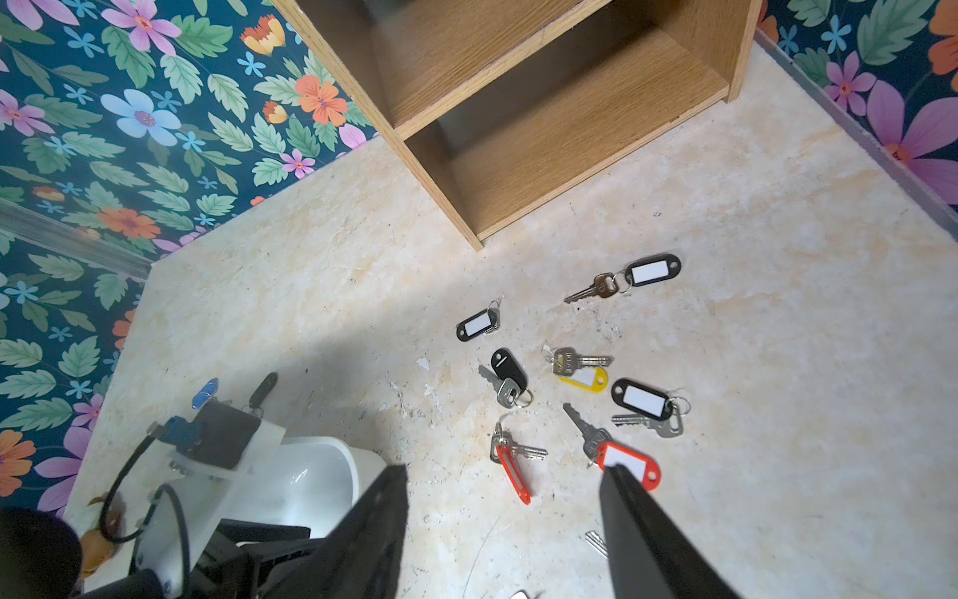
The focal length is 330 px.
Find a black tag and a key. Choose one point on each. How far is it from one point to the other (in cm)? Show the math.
Black tag: pixel (507, 369), depth ≈ 33.2 cm
Key: pixel (603, 288), depth ≈ 32.7 cm
Difference across the image ≈ 12.0 cm
Depth difference = 33.2 - 32.7 = 0.5 cm
Total distance = sqrt(difference across the image^2 + depth difference^2) = sqrt(12.0^2 + 0.5^2) = 12.0 cm
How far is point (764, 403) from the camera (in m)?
0.250
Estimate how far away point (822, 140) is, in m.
0.307
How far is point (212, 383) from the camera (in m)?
0.502
